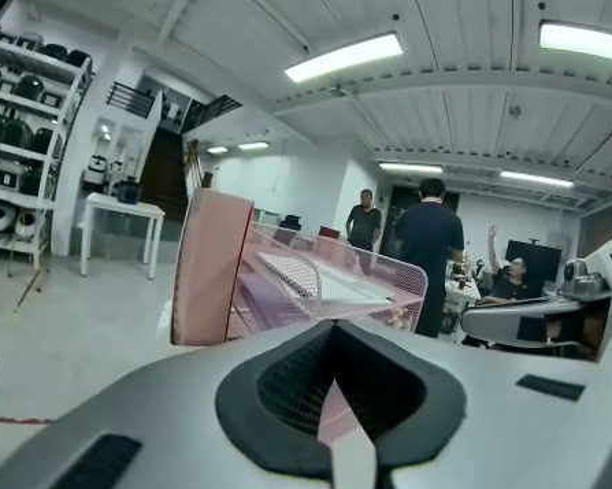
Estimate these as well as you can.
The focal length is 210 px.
Which one is more in the foreground, pixel (308, 45) or the organizer at pixel (371, 271)?
A: the organizer at pixel (371, 271)
B: pixel (308, 45)
A
Distance of pixel (421, 141) from the lens?
A: 5.45 meters
B: 1.60 meters
C: 2.95 meters
C
Check whether the distance from the camera to pixel (337, 119) is below 2 meters.
A: Yes
B: No
B
If I'm looking through this camera, how far away is pixel (184, 88)?
A: 9.02 meters
B: 5.41 meters
C: 15.06 meters
D: 3.24 meters
B
How far is pixel (340, 158) away from pixel (290, 141)?
A: 3.64 meters
B: 1.45 meters
C: 2.30 meters
B
What's the spatial distance between the organizer at pixel (371, 271) and pixel (337, 119)?
A: 6.71 meters
B: 1.83 meters
C: 3.51 meters
D: 12.83 meters
C
Compare the depth of pixel (390, 263) and pixel (340, 158); which is closer to the camera?
A: pixel (340, 158)
B: pixel (390, 263)
B
What's the distance between pixel (184, 88) and pixel (308, 45)?
A: 6.48 meters
B: 0.68 meters
C: 1.45 meters
D: 3.06 meters
A
